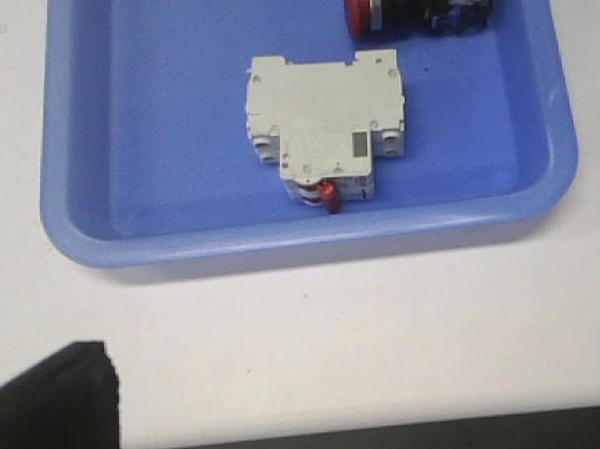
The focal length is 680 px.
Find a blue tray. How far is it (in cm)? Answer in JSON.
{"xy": [162, 11], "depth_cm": 39.2}
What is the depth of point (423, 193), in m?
0.353
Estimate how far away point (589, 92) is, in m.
0.368
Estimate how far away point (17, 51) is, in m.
0.394
